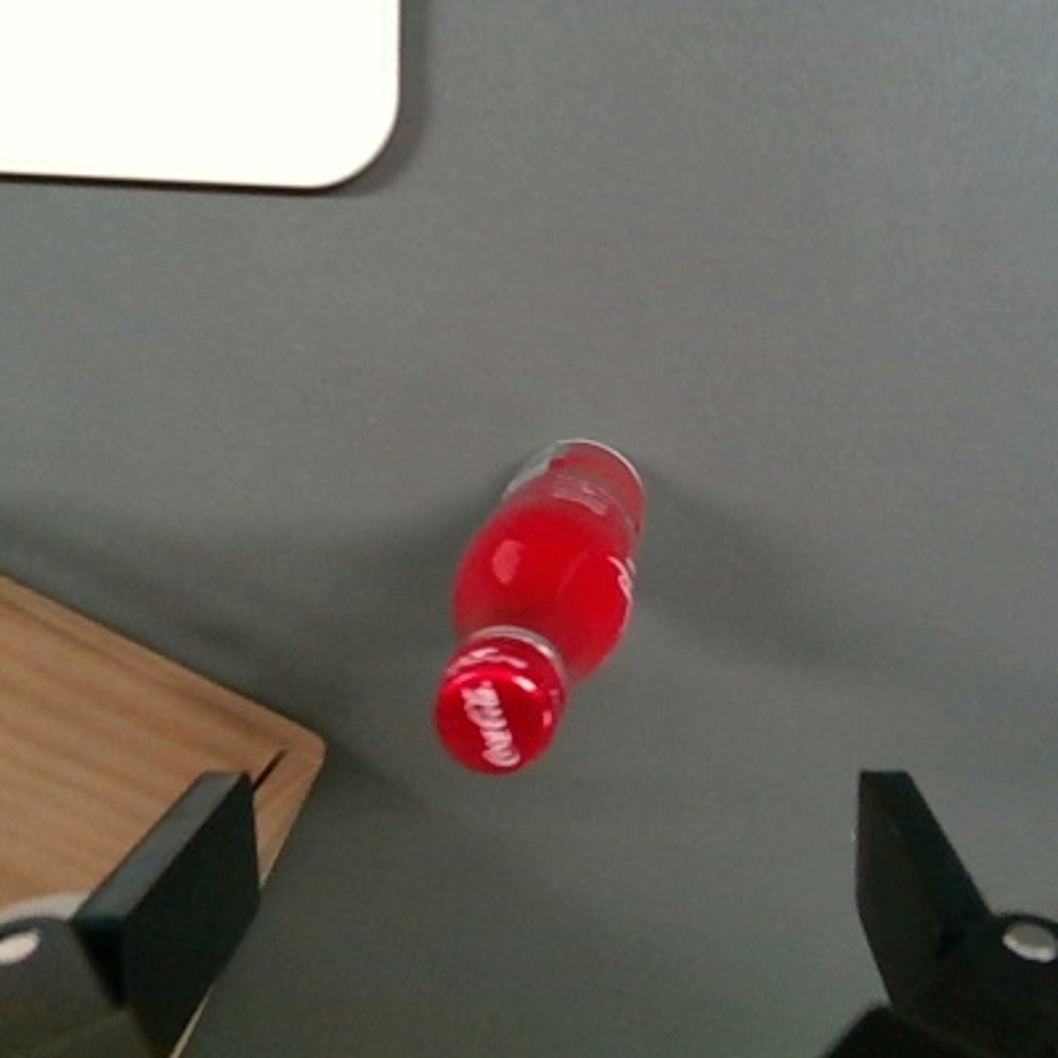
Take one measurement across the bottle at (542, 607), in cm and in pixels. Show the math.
True size ≈ 4.9 cm
Edges: (455, 593), (625, 621)
Size in pixels = sqrt((625 - 455)^2 + (621 - 593)^2) = 172 px
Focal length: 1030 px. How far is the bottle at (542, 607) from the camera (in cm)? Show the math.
Depth = focal length * true size / size in pixels = 1030 * 4.9 / 172 = 29.3 cm
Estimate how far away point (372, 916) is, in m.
0.44
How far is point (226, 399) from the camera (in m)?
0.40
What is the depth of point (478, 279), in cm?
38.7
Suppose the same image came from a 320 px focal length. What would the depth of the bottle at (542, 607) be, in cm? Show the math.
Depth = focal length * true size / size in pixels = 320 * 4.9 / 172 = 9.1 cm
